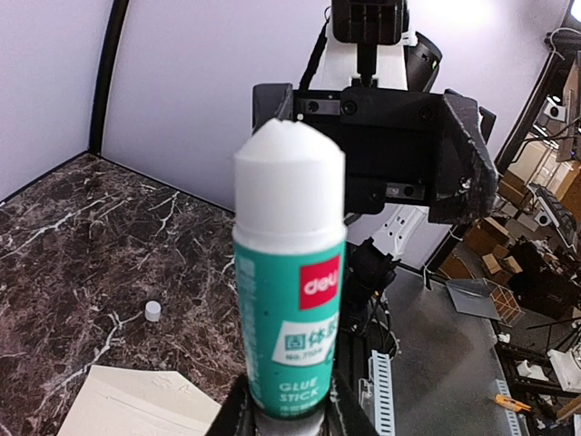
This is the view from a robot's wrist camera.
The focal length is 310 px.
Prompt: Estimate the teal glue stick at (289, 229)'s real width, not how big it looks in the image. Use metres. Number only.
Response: 0.021

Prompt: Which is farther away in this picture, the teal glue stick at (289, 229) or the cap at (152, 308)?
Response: cap

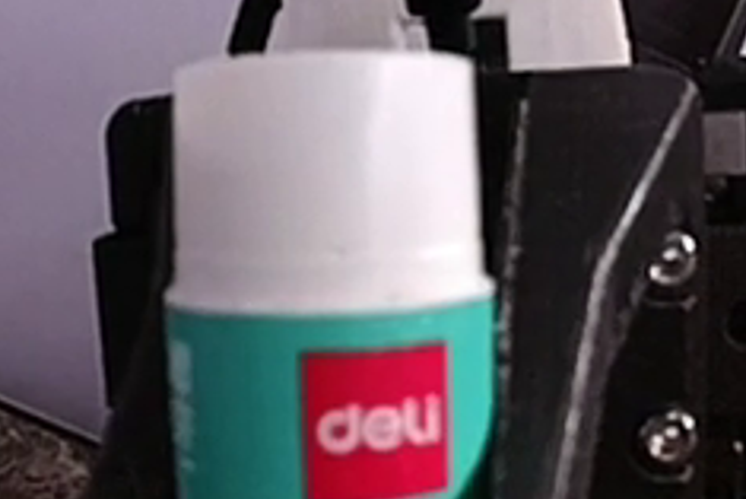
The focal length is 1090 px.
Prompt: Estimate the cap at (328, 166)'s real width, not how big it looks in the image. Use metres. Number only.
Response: 0.020

